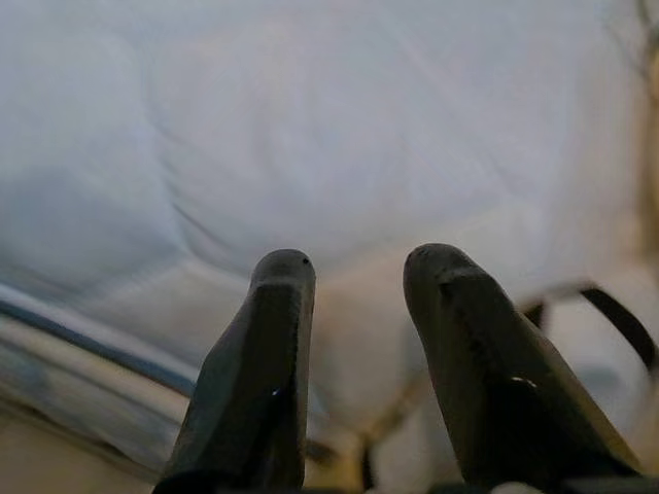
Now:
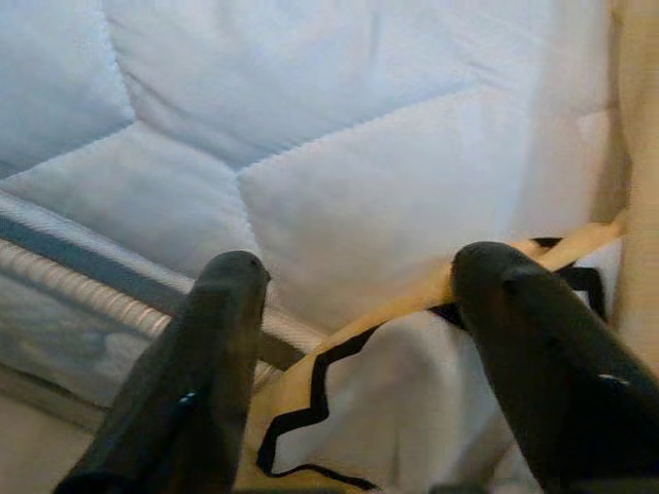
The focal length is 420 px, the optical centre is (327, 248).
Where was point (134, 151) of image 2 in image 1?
[188, 281]
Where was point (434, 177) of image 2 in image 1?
hidden
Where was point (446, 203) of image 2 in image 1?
hidden
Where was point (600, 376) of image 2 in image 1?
on the gripper
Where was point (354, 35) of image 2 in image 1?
[385, 157]
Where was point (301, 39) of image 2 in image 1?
[334, 166]
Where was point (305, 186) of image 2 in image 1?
[346, 309]
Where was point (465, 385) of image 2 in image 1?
out of view
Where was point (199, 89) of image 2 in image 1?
[243, 221]
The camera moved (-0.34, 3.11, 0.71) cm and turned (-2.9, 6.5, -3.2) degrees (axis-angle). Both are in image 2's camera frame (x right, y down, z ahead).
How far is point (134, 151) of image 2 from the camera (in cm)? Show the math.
Same point in image 1: (188, 281)
Lens distortion: small
Corrected for the turn = (188, 281) rotated by (2.9, -6.5, 3.2) degrees = (132, 251)
Shift in y = 251 - 151 = 100 px
Pixels from centre = 251 - 248 = 3 px
Depth = (focal length * move down - pixels from centre * move ahead) / shift = (420 * 3.11 - 3 * 0.71) / 100 = (1306.2 - 2.13) / 100 = 1304.07 / 100 = 13.0 cm
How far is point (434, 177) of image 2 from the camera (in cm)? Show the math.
Same point in image 1: hidden, so can't triangulate
Estimated depth ≈ 12.2 cm
